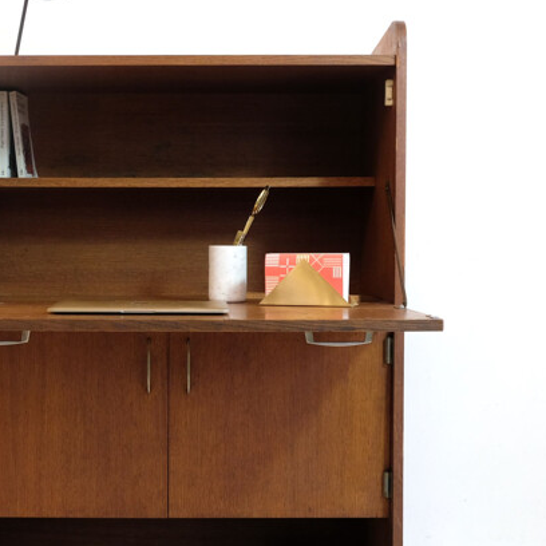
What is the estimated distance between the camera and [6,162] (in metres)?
2.49

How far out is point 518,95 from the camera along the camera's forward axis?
2.90 metres

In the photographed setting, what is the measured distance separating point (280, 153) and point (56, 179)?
2.08 feet

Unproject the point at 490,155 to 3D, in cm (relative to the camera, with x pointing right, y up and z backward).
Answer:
(60, 33, -290)

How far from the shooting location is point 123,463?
229cm

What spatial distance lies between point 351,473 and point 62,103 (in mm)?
1214

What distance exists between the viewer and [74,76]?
2.41 metres

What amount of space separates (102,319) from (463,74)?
144 cm

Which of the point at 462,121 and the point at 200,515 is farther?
the point at 462,121

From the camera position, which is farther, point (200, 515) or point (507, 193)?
point (507, 193)

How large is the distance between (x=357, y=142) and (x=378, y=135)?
0.66 ft

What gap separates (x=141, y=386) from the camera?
2.29 m

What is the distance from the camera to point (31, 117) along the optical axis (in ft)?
8.67

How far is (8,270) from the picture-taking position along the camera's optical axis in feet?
8.67

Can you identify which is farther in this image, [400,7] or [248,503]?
[400,7]

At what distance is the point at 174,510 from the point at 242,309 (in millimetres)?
506

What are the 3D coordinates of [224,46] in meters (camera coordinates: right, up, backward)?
(-0.14, 0.63, -2.81)

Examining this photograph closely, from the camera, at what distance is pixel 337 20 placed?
2.85 metres

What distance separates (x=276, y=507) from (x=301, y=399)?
26 cm

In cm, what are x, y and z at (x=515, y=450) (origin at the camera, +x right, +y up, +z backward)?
(68, -50, -294)

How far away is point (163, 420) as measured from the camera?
90.5 inches
